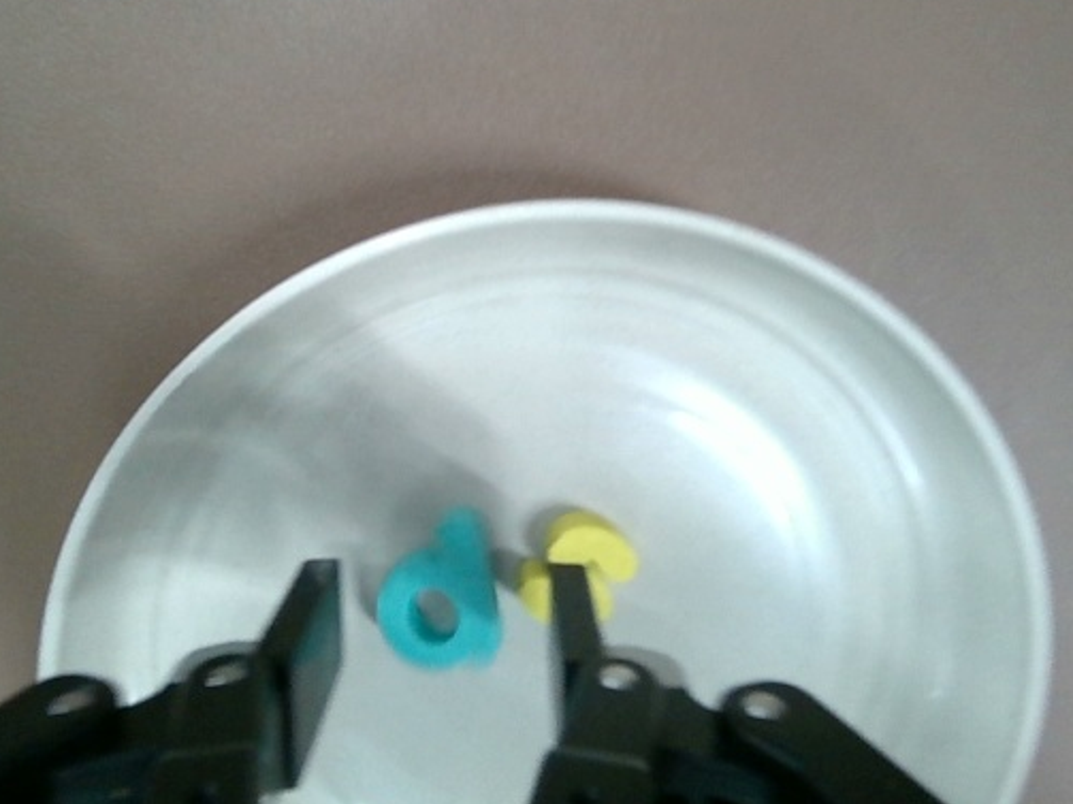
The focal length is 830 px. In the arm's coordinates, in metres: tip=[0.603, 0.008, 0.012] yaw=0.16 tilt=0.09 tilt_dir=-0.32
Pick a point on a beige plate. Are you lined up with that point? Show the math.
Beige plate: pixel (751, 374)
Going straight down, the gripper lands at: (447, 612)
Gap right in the image ≈ 0.063 m
Gap up in the image ≈ 0.045 m
Image right, in the arm's axes = (cos(yaw), sin(yaw)) = (cos(0.16), sin(0.16)) = (0.987, 0.159)
Image up, in the arm's axes = (-sin(yaw), cos(yaw)) = (-0.159, 0.987)
Move = gap right × image right + gap up × image up = 0.063 × (0.987, 0.159) + 0.045 × (-0.159, 0.987) = (0.055, 0.054) m
New position = tip + move = (0.603, 0.008) + (0.055, 0.054) = (0.658, 0.062) m
Length of the move = √(0.055² + 0.054²) = 0.077 m
Lined up (within 0.02 m)? 0.077 ≥ 0.02, so no
